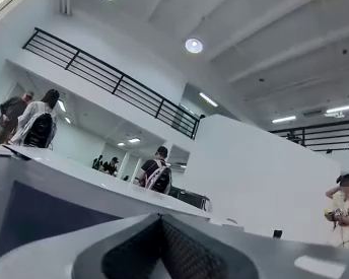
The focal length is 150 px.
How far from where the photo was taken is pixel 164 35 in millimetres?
4841

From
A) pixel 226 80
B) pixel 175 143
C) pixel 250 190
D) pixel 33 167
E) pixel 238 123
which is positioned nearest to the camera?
pixel 33 167

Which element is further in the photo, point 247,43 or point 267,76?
point 267,76

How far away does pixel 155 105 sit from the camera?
15.036ft

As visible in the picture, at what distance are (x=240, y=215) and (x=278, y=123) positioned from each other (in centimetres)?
585.3

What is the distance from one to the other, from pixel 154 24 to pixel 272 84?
4833mm

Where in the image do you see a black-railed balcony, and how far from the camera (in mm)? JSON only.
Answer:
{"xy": [105, 76], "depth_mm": 3839}

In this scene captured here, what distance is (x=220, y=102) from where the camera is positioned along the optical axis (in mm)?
5761

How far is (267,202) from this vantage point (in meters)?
2.39

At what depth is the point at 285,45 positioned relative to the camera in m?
3.80

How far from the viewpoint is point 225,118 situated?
420.6 cm

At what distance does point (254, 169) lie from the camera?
9.431 feet

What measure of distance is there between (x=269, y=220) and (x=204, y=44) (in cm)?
532.3

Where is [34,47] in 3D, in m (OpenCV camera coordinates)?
(-3.664, -2.498, 2.759)

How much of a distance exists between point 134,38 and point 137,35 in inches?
8.38

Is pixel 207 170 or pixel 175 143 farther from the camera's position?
pixel 175 143

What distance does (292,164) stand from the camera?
2337 mm

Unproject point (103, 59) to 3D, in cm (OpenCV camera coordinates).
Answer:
(-203.1, -233.8, 386.9)
